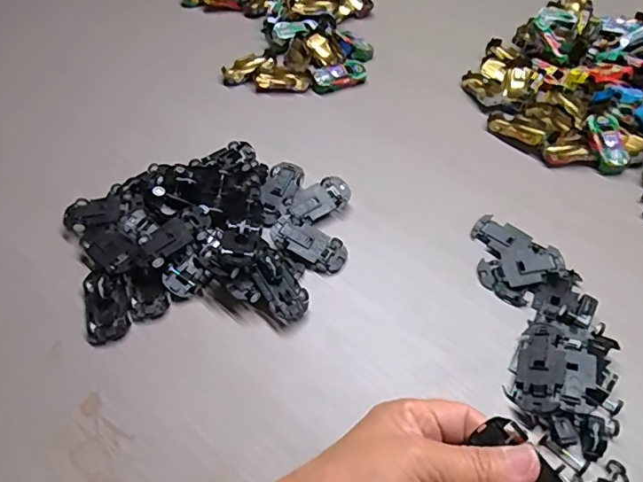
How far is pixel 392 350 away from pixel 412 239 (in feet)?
0.351

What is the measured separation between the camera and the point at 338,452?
0.805ft

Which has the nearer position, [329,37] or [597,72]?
[597,72]

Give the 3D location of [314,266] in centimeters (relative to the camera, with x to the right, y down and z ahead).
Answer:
(-0.6, 2.1, 40.5)

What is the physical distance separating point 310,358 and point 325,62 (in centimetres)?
37.0

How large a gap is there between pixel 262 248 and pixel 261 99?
0.226m

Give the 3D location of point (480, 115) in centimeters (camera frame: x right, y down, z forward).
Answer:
(17.1, -13.5, 53.2)

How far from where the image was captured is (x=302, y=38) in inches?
23.66

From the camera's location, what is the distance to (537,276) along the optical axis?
15.27 inches

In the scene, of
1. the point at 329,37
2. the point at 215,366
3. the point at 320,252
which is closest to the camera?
the point at 215,366

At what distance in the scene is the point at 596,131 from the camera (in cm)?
48.1

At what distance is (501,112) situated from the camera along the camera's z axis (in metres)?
0.526

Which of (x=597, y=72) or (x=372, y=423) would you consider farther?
(x=597, y=72)

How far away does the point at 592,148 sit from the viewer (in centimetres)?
47.9

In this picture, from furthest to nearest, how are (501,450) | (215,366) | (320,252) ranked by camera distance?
(320,252)
(215,366)
(501,450)

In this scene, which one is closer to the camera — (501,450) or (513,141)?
(501,450)

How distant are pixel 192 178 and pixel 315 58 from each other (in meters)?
0.250

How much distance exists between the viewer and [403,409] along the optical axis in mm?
266

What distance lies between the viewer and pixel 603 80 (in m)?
0.524

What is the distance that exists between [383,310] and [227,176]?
17.6 centimetres

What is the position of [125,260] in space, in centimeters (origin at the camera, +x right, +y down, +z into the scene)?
(-15.4, 1.5, 39.5)

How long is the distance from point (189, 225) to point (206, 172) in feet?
0.177

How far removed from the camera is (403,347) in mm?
364
